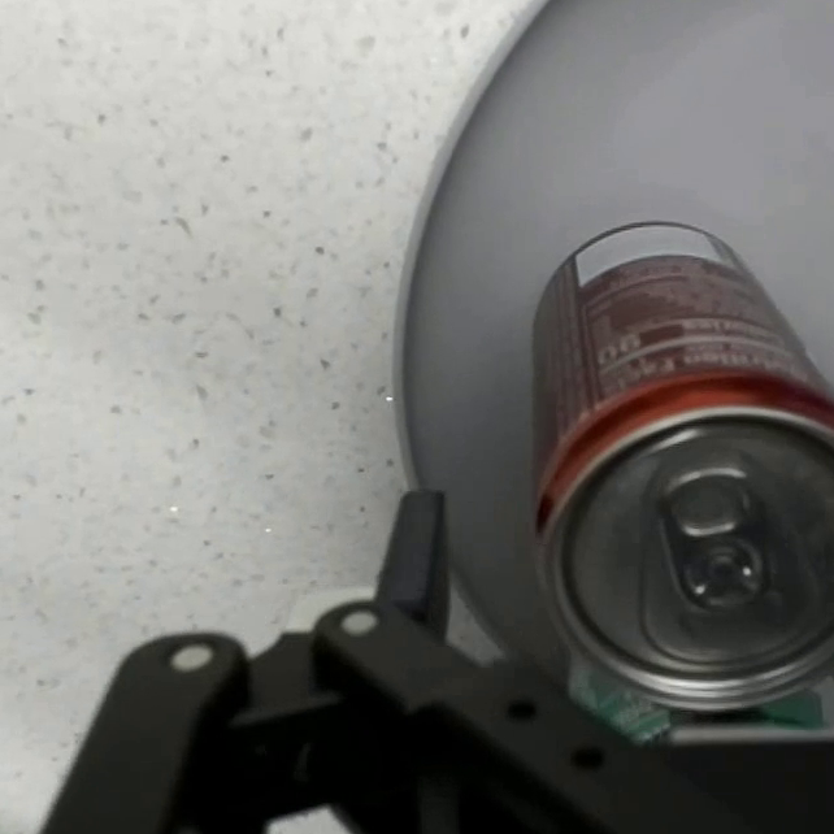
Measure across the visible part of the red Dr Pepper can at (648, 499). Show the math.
Physical size ≈ 5.2 cm
Opposite edges: (542, 576), (820, 376)
Size in pixels = √((820 - 542)² + (576 - 376)²) = 342 px
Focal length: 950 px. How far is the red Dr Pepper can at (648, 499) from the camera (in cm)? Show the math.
Distance from the camera = focal length · physical size / size in pixels = 950 · 5.2 / 342 = 14.4 cm
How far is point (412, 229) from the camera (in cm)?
22.7
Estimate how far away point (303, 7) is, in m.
0.204
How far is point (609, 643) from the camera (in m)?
0.152
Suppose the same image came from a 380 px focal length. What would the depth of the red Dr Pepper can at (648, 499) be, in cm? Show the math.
Distance from the camera = focal length · physical size / size in pixels = 380 · 5.2 / 342 = 5.8 cm
